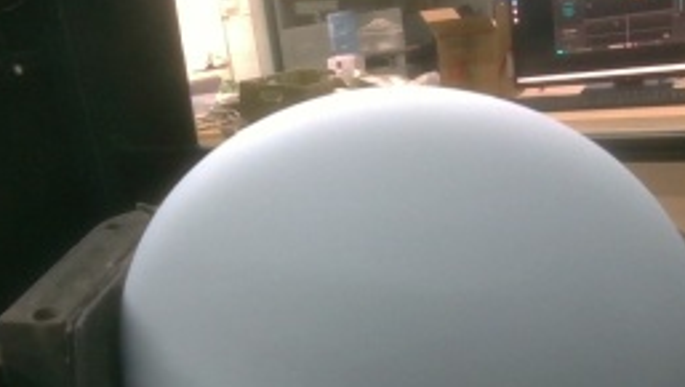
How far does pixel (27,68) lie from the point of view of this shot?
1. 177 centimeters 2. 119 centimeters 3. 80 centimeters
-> 2
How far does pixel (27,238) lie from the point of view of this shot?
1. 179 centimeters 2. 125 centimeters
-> 2
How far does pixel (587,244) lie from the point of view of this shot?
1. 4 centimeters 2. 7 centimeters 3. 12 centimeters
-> 2
